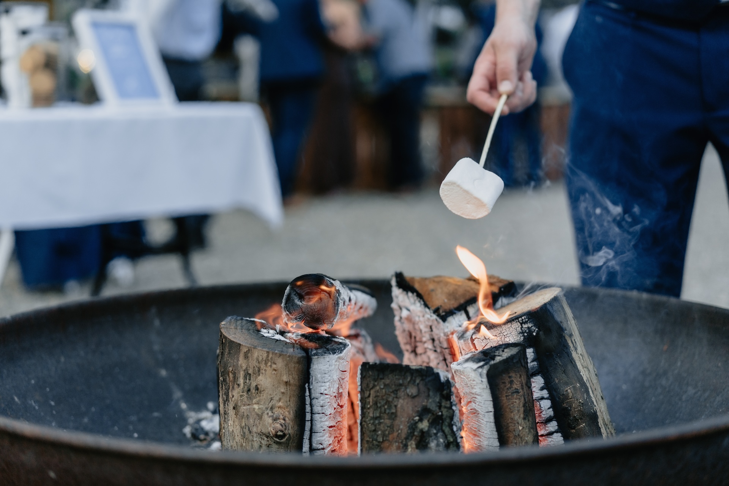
range the white marshmallow located at x=470, y=189 to the wooden skewer stick located at x=492, y=129: 3 inches.
lens-to-wooden skewer stick distance: 35 inches.
spatial distance the spot at pixel x=665, y=70 to the charred log located at x=553, y=360: 13 inches.
the charred log located at x=553, y=360 camera distance: 34 inches.
